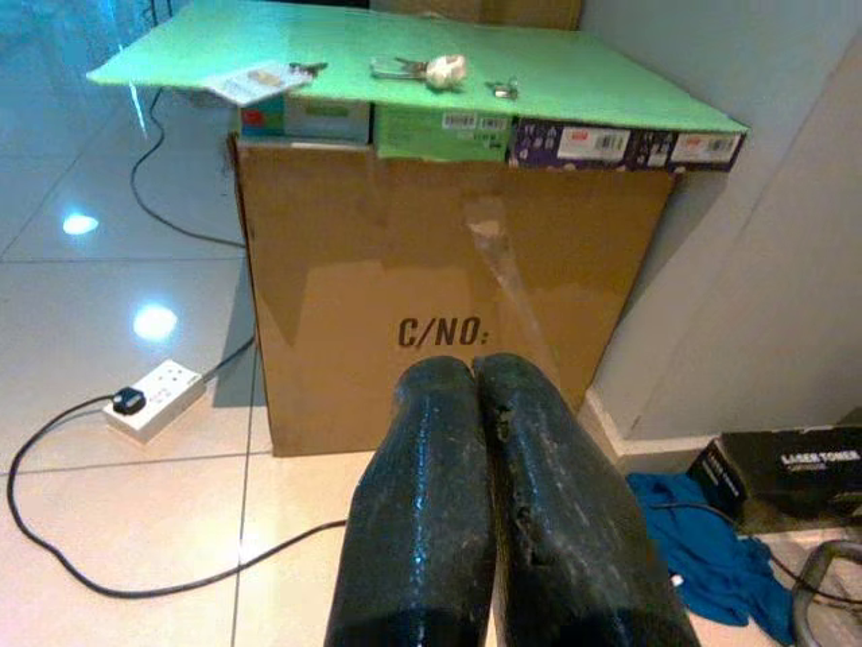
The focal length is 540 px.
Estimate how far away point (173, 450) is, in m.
0.835
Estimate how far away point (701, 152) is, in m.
0.575
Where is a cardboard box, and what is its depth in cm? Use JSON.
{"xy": [372, 276], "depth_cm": 65.8}
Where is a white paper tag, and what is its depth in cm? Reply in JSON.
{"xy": [606, 144], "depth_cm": 54.4}
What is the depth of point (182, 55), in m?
0.522
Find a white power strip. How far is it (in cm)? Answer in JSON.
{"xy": [171, 387], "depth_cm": 90.3}
